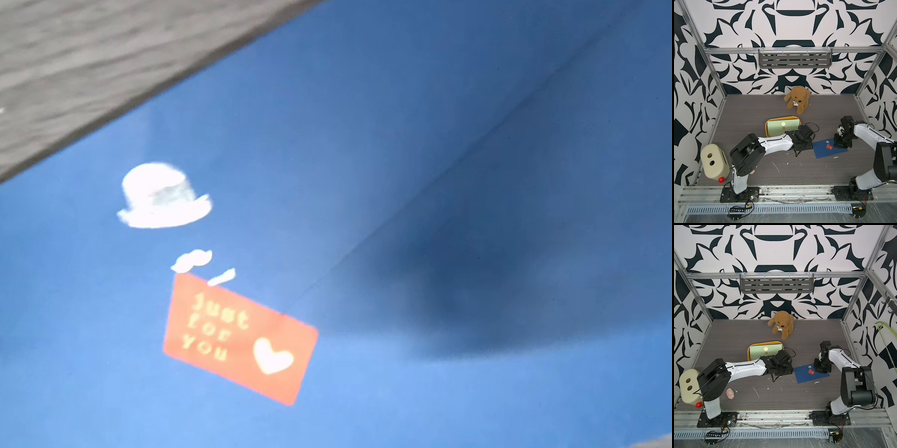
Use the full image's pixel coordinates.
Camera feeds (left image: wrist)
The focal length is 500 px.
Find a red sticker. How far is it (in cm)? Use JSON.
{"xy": [240, 338], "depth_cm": 12.7}
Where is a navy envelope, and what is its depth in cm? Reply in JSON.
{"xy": [480, 114], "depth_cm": 9.2}
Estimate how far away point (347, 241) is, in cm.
10.9
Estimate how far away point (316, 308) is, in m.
0.118
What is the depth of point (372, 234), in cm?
10.7
